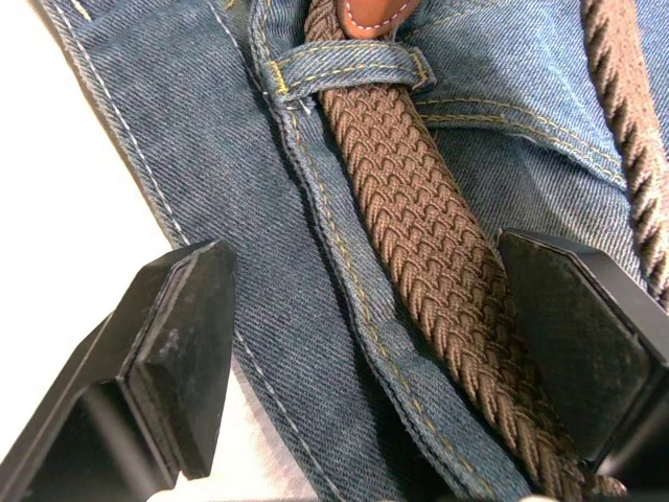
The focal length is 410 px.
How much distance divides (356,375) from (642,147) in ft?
0.25

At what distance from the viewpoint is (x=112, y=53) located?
0.348 ft

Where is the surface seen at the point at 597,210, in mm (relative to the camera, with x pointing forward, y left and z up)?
(110, -71, 9)

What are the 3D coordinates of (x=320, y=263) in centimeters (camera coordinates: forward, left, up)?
(10.3, 0.4, -0.4)

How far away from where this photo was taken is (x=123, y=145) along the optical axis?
10.3 cm

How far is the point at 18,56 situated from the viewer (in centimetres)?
11.2

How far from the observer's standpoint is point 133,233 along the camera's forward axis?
100 millimetres

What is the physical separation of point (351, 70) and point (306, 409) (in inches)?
3.39

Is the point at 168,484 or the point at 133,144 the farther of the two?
the point at 133,144

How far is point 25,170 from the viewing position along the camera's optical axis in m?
0.10

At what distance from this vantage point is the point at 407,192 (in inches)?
4.24

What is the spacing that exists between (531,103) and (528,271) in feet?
0.18

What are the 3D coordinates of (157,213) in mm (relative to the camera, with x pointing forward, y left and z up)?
(101, 44, 8)

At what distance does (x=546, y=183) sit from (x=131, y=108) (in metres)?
0.11

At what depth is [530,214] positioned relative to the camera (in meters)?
0.11

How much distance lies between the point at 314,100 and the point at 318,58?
0.01 meters

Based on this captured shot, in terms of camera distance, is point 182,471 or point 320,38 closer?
point 182,471

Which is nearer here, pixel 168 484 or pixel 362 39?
pixel 168 484

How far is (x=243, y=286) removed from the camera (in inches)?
3.85

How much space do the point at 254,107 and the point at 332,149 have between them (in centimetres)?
2.4

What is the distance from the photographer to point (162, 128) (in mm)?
104
